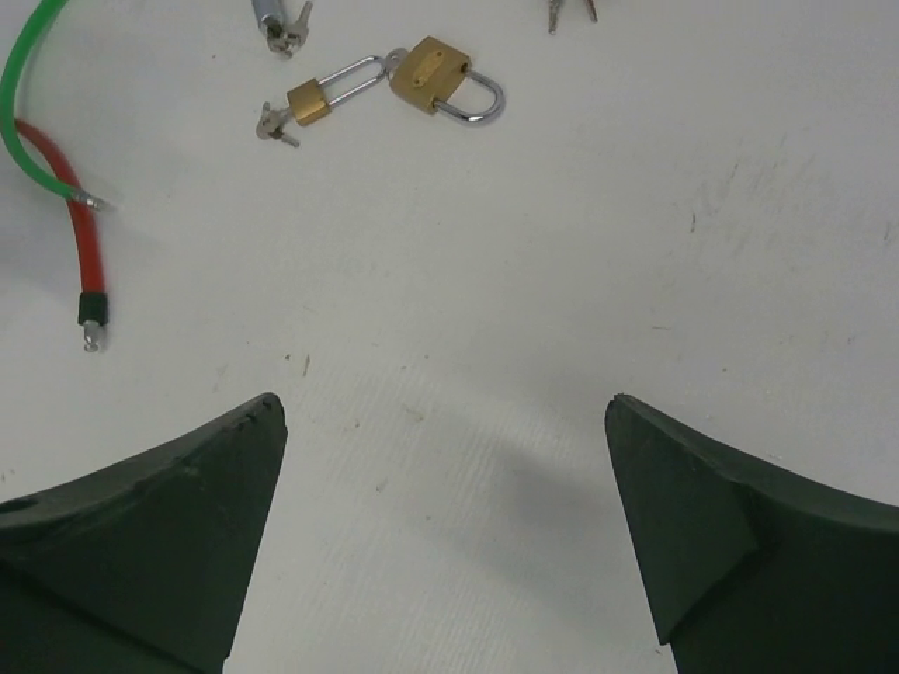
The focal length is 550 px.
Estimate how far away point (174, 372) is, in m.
0.401
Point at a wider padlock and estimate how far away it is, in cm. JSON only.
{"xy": [429, 73], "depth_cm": 38.4}
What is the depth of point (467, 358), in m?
0.347
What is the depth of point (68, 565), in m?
0.065
